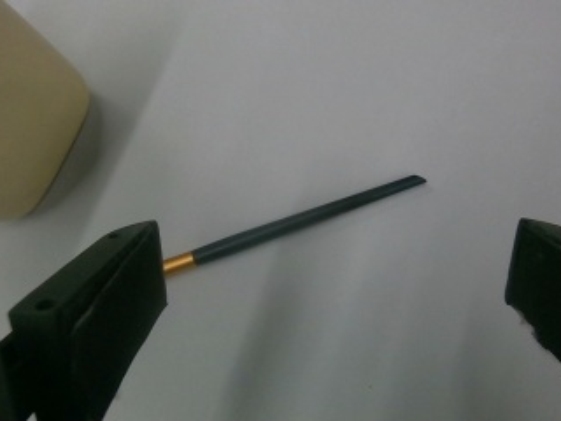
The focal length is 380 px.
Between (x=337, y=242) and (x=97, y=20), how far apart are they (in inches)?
6.93

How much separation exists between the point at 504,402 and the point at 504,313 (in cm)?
3.6

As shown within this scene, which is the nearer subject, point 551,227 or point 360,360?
point 551,227

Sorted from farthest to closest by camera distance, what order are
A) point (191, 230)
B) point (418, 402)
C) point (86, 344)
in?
point (191, 230), point (418, 402), point (86, 344)

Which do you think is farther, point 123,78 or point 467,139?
point 123,78

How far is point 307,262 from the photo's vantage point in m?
0.170

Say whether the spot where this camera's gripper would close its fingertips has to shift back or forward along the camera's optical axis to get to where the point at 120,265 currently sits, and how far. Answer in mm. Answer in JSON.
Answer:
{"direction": "back", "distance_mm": 39}

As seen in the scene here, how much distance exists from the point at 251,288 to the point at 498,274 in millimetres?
108

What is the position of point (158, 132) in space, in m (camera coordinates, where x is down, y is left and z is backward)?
(-0.039, 0.060, -0.192)

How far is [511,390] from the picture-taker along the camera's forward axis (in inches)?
5.92

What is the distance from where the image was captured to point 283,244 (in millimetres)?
173

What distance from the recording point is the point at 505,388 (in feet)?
0.495

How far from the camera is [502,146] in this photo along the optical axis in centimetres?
17.1

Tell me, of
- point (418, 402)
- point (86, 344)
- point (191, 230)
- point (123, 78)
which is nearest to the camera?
point (86, 344)

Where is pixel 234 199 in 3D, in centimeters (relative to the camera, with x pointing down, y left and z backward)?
(-0.5, 2.2, -18.0)

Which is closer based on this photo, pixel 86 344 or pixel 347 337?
pixel 86 344

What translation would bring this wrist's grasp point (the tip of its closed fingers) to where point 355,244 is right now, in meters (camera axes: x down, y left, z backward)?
(0.008, -0.019, -0.056)

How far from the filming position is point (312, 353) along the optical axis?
0.532 ft

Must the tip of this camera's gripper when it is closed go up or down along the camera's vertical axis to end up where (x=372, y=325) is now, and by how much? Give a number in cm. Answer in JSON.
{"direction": "down", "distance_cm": 4.2}

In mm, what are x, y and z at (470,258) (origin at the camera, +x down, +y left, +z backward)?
(21, -83, -162)

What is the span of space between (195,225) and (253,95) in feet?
0.230

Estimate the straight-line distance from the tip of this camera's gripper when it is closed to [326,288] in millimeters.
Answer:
61

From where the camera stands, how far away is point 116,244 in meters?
0.078

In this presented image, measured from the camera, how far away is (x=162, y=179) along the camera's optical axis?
186mm

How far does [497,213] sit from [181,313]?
5.82 inches

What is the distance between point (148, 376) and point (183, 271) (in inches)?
1.86

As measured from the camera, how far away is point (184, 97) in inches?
7.63
